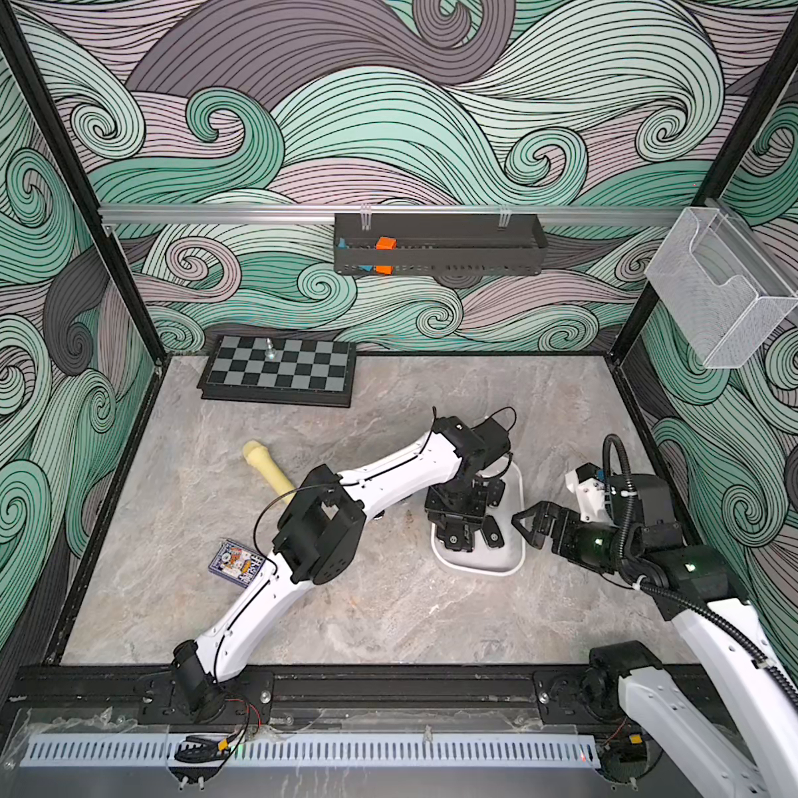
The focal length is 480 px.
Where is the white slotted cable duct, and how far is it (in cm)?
(575, 749), 70.9 cm
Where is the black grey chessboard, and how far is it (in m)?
(241, 368), 1.155 m
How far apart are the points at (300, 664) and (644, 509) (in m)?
0.575
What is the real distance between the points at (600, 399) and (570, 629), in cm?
55.6
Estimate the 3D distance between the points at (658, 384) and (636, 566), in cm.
71.7
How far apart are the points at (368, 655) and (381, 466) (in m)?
0.375
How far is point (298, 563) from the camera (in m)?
0.603
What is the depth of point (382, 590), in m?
0.860
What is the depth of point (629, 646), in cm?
68.0
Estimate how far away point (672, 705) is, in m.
0.579
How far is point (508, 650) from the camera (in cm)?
79.9
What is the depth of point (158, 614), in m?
0.836
